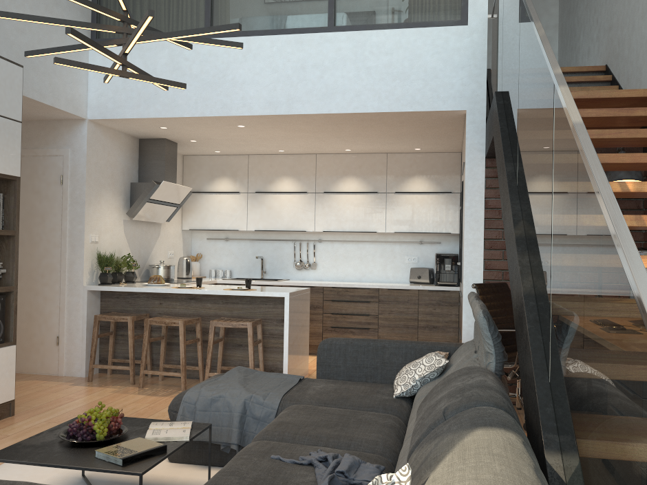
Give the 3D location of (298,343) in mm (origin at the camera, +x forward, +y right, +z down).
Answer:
(5637, -232, 935)

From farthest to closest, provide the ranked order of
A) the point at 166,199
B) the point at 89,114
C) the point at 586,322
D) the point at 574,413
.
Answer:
the point at 166,199 → the point at 89,114 → the point at 574,413 → the point at 586,322

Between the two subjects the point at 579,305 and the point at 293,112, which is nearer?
the point at 579,305

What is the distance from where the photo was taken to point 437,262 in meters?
6.93

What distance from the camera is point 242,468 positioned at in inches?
86.7

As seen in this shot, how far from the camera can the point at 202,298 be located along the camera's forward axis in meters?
5.69

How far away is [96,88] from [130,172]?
1048 mm

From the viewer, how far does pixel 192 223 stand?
772 centimetres

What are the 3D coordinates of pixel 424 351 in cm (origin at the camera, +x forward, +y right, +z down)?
(376, 62, 68)

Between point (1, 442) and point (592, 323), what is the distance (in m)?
3.69

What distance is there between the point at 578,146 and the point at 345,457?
1329mm

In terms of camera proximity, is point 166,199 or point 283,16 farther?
point 166,199

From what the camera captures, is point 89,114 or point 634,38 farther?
point 89,114

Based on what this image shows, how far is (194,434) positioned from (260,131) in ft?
12.5

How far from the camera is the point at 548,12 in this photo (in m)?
8.81

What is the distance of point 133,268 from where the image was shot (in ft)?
20.5

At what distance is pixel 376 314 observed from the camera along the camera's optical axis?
22.8ft

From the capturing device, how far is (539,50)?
2.23m

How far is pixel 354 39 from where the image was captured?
522cm

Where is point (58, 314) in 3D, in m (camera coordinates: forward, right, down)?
(5.74, -2.48, 0.67)

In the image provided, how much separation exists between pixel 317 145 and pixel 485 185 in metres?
2.40

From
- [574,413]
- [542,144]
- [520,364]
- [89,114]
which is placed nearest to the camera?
[574,413]

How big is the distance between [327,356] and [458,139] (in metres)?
3.32
